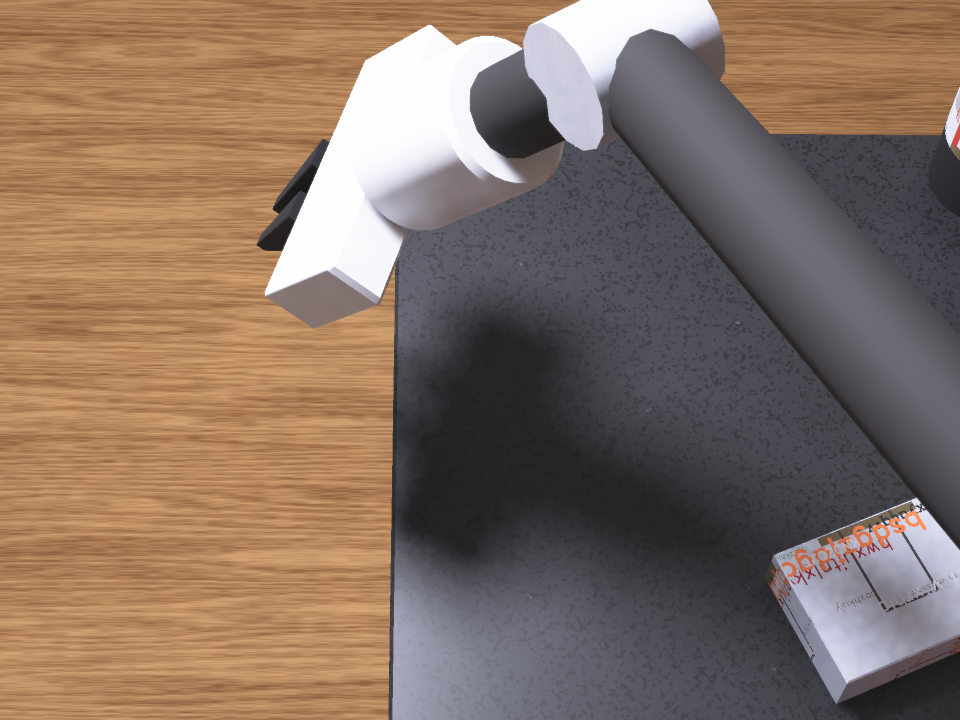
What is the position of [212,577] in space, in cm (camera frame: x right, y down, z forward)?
(-28.3, 23.0, 189.3)

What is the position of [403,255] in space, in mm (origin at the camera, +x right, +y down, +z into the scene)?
(-42, -57, 981)

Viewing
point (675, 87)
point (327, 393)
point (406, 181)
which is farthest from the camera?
point (327, 393)

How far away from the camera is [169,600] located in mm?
1878

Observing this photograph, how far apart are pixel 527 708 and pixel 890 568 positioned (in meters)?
0.187

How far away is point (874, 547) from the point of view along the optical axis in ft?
2.837

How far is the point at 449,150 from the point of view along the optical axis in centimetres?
71.2

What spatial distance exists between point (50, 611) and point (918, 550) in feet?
3.979

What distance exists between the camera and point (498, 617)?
34.24 inches

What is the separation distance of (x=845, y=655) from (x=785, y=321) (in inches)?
12.87

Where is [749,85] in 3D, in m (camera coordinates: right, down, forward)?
(0.342, -0.348, 2.273)

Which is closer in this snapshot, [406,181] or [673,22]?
[673,22]

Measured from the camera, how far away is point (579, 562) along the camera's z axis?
0.886 meters

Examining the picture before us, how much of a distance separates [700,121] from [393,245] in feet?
0.654

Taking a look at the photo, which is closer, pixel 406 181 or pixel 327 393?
pixel 406 181

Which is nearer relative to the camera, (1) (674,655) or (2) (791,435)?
(1) (674,655)

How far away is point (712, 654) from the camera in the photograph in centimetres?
86.3

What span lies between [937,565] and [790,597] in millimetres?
72

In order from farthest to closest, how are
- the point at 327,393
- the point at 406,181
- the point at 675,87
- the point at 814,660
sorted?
the point at 327,393
the point at 814,660
the point at 406,181
the point at 675,87

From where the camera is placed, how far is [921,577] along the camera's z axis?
85.7 cm

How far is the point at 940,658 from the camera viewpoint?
0.862 m

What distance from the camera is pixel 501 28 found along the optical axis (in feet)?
7.586

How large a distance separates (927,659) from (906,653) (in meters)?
0.023
